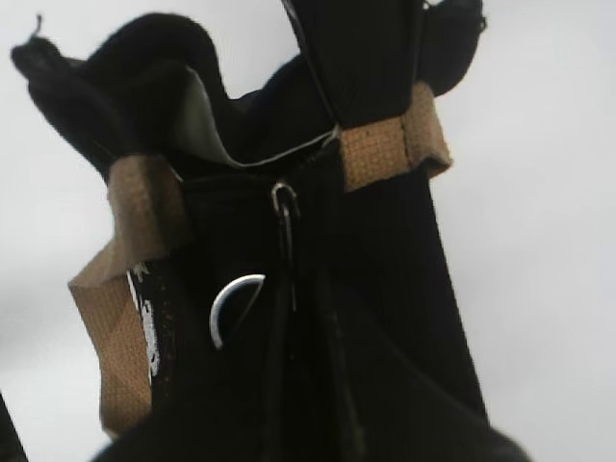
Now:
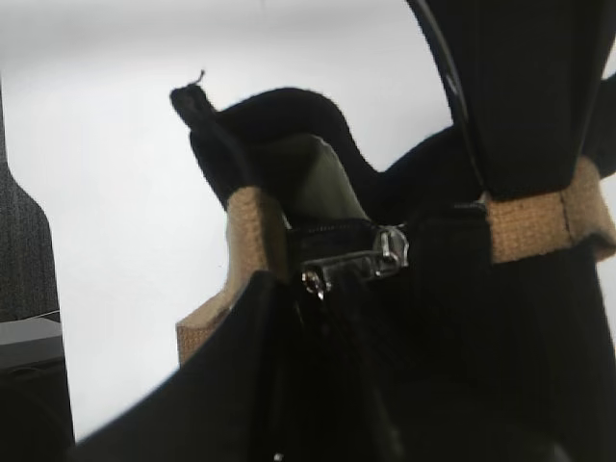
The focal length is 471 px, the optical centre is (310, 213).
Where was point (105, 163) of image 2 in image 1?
out of view
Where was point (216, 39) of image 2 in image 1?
out of view
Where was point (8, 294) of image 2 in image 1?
out of view
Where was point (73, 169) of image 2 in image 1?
out of view
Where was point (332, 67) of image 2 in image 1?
out of view
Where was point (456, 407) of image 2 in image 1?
on the gripper
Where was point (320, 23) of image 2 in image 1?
out of view
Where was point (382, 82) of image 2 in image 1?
out of view
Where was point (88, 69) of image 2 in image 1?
out of view
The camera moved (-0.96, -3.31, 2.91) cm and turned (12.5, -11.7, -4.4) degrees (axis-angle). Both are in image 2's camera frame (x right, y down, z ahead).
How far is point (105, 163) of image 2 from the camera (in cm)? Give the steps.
In image 1: out of view, so can't triangulate
Depth by eye ~ 34.4 cm
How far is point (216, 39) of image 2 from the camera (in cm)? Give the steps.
In image 1: out of view, so can't triangulate
Depth by eye ~ 37.8 cm
